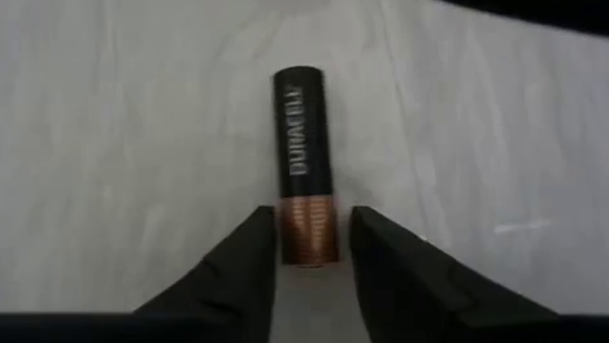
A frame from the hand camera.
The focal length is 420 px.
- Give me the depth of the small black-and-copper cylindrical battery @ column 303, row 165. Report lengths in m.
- Its depth is about 0.102m.
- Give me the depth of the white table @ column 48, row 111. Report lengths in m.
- Its depth is about 0.110m.
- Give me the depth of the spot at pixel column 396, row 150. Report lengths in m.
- Its depth is about 0.115m.
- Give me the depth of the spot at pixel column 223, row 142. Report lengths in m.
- Its depth is about 0.112m.
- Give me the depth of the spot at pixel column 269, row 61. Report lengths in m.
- Its depth is about 0.116m.
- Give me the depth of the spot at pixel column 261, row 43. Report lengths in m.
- Its depth is about 0.116m.
